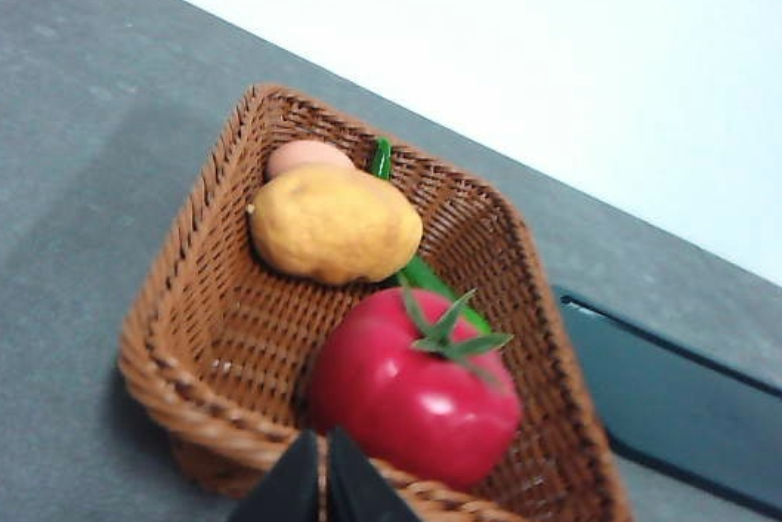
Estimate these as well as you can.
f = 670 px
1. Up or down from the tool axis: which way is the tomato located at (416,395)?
Shift down.
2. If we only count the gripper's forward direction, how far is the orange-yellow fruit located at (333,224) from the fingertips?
21.7 cm.
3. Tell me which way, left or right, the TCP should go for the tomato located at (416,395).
From what I can see, right.
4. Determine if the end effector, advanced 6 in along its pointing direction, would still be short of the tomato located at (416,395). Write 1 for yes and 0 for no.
0
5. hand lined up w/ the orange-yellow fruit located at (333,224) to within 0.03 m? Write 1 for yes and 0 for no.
1
